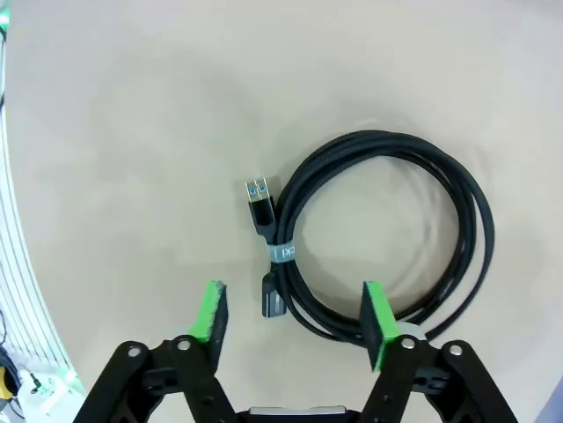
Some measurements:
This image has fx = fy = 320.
Question: please estimate depth for point (477, 274)
A rough figure will do.
Answer: 21 cm

Question: What is the distance between point (217, 404) and point (498, 293), measured point to point? A rough figure will do.
Answer: 25 cm

Question: For this image, determine the depth of point (152, 293). A rough figure will do.
Answer: 23 cm

Question: Determine the additional camera distance of point (345, 87) over point (449, 353). A rough figure will do.
Answer: 9 cm

Question: Is it the case that point (217, 404) lies farther from the camera than point (498, 293)? (yes/no)
Answer: No

Question: Estimate how far from the lens point (19, 309) is. A rough figure will do.
Answer: 44 cm

Question: need distance point (19, 309) to point (152, 293)
A rough figure will do.
Answer: 47 cm

